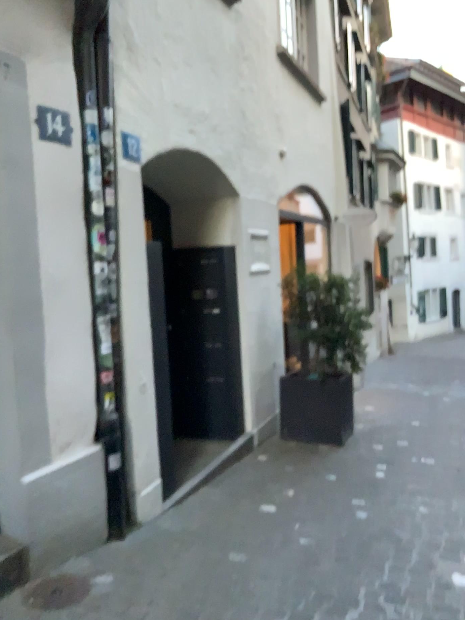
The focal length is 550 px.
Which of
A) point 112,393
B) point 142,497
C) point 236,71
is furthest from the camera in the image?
point 236,71

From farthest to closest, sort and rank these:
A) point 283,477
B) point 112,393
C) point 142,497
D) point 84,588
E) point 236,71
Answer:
point 236,71, point 283,477, point 142,497, point 112,393, point 84,588

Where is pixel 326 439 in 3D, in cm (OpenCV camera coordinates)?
(86, 118, 502)

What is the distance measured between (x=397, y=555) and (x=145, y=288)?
2.02m

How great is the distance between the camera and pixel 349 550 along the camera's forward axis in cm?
291

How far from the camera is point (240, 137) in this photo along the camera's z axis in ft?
15.7

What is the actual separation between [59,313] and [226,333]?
2228 mm

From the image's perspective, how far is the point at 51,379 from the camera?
2655mm

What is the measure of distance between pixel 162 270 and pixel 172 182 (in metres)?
0.79

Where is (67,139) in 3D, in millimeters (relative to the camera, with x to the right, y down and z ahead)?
(-836, -863, 2741)

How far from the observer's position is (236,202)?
4.76m

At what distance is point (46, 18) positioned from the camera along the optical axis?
2.59 metres

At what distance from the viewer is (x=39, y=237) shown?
2544mm

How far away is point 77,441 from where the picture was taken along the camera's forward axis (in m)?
2.81

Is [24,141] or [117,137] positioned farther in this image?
[117,137]

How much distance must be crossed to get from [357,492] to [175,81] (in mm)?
3115

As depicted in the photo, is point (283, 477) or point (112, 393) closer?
point (112, 393)

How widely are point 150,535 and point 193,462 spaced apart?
119 centimetres

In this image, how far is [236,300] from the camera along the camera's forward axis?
4.81m

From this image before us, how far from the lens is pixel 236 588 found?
8.10 feet

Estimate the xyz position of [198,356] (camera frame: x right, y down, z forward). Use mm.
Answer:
(-297, 400, 4732)

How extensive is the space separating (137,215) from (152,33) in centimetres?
122
